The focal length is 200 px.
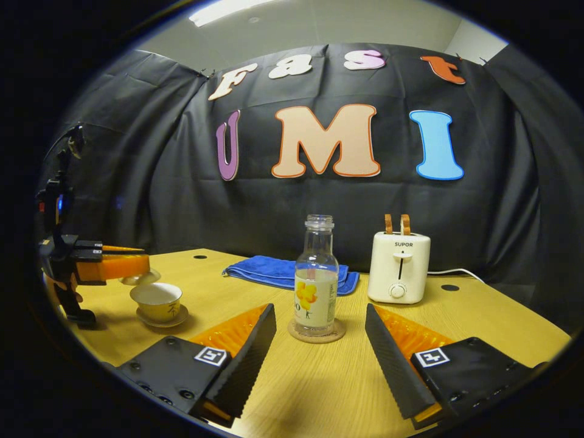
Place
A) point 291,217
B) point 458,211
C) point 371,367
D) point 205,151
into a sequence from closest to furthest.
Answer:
point 371,367 < point 458,211 < point 291,217 < point 205,151

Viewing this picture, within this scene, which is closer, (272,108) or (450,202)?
(450,202)

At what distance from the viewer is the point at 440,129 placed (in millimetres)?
410

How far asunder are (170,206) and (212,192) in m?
0.247

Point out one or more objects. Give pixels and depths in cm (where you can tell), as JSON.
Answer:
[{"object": "coaster", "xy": [317, 333], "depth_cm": 22.2}, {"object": "water bottle", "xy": [316, 284]}, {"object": "blue towel", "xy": [277, 271], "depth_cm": 49.7}, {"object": "open teacup", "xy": [156, 300]}, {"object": "white toaster", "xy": [399, 267], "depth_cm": 30.2}, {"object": "bench", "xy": [313, 389]}]

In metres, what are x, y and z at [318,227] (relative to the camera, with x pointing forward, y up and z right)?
(0.226, -0.012, 0.031)

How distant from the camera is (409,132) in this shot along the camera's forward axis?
45.6cm

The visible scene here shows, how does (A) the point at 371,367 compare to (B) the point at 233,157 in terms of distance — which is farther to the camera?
(B) the point at 233,157

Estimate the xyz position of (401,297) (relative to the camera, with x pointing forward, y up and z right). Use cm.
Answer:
(29.3, -17.1, 20.1)

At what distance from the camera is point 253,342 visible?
0.086 m

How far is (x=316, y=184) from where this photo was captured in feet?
1.933

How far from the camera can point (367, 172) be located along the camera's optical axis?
0.521 m

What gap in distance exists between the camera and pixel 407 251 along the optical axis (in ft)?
0.967

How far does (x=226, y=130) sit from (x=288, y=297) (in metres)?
0.751

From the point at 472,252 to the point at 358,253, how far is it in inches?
15.14

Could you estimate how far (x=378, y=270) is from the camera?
0.329m

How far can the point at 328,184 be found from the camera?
57.3cm

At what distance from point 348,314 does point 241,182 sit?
619 mm
